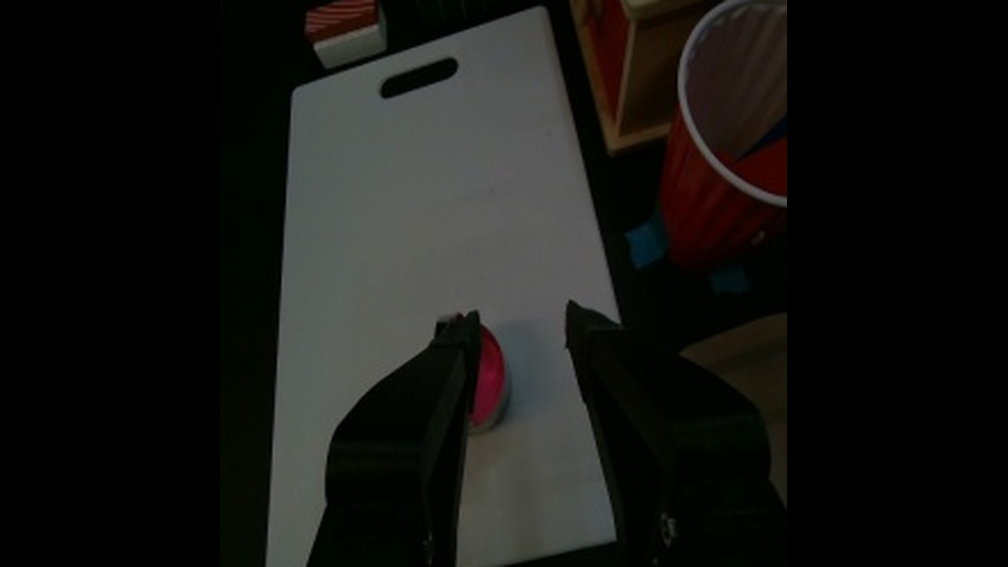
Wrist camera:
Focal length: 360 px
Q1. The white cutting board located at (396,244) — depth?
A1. About 298 mm

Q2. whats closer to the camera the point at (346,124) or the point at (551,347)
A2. The point at (551,347)

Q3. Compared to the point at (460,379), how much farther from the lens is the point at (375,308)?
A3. About 178 mm

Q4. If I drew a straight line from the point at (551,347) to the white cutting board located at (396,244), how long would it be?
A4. About 144 mm

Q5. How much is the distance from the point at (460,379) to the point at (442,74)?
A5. About 301 mm

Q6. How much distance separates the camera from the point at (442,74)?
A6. About 347 mm

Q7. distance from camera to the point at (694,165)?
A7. About 178 mm

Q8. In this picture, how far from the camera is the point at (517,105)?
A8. About 322 mm

